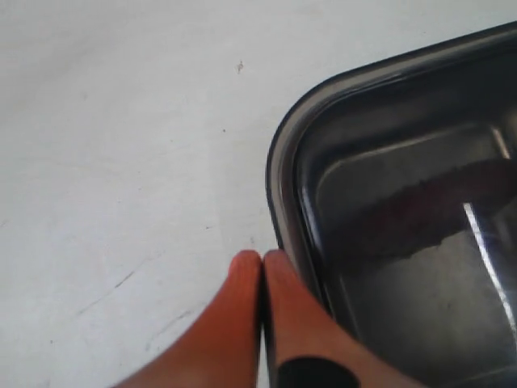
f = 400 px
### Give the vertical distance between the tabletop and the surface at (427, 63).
Roughly 0.061 m

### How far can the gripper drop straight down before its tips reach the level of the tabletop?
Roughly 0.086 m

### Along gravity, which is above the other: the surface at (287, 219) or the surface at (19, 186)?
The surface at (287, 219)

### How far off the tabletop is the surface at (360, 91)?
Roughly 0.060 m

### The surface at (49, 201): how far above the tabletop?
Roughly 0.000 m

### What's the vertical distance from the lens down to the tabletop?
Roughly 0.209 m

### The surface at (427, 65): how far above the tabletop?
Roughly 0.061 m

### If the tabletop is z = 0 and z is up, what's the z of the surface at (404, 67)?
Roughly 0.062 m

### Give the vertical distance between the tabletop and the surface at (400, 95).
Roughly 0.042 m

